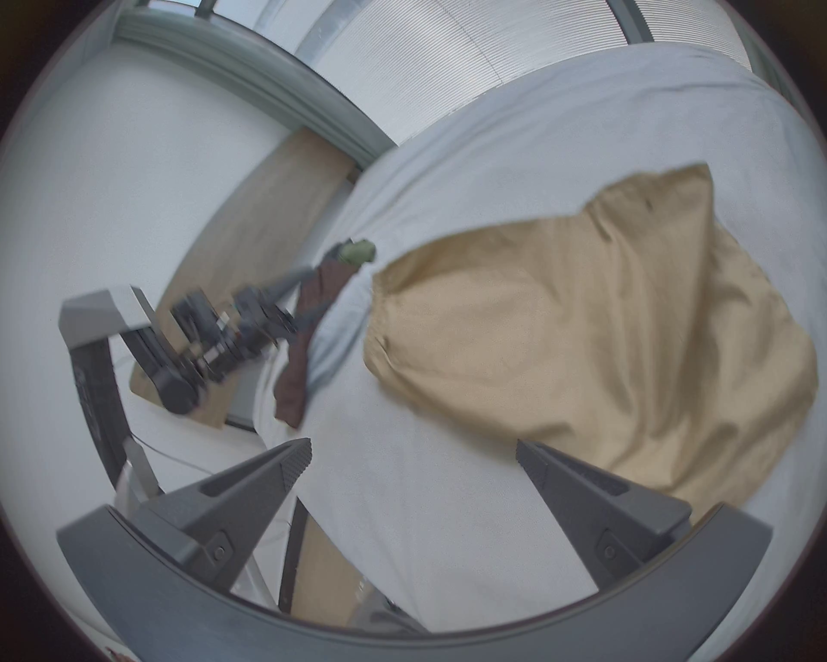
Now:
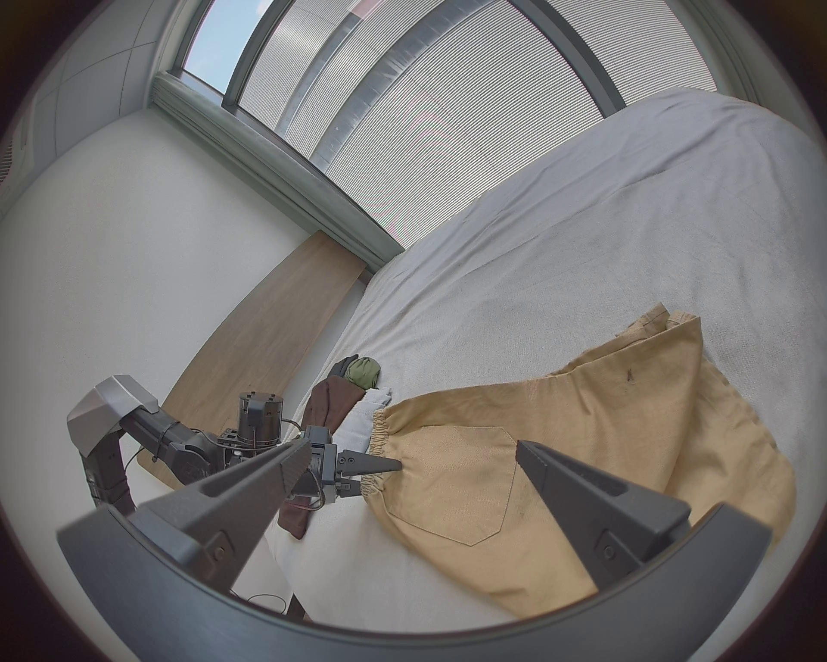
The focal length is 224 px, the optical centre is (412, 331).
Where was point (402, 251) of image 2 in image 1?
[395, 146]
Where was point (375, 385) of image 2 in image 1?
[371, 261]
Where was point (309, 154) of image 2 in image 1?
[293, 49]
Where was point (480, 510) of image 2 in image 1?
[499, 343]
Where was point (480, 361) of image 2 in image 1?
[488, 219]
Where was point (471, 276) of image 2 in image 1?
[477, 152]
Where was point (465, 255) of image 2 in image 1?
[470, 137]
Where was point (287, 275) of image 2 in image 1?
[269, 174]
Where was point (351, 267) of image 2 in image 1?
[338, 165]
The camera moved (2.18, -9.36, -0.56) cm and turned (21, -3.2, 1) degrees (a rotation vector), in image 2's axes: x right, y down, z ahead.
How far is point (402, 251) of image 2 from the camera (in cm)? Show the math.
Same point in image 1: (395, 146)
Lens distortion: too large to triangulate
Depth ≈ 132.8 cm
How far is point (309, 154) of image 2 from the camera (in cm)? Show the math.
Same point in image 1: (293, 49)
Lens distortion: too large to triangulate
Depth ≈ 105.5 cm
